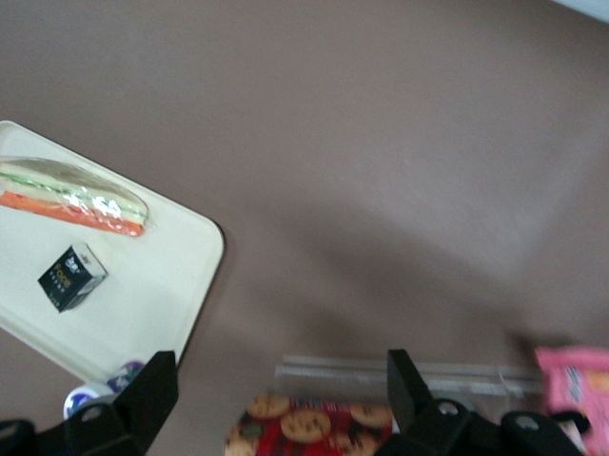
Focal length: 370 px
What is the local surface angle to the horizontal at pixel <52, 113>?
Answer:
0 degrees
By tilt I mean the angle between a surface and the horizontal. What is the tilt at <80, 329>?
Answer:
1 degree
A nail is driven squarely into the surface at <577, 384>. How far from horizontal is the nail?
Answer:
82 degrees
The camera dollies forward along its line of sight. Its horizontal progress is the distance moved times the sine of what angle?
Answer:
14 degrees
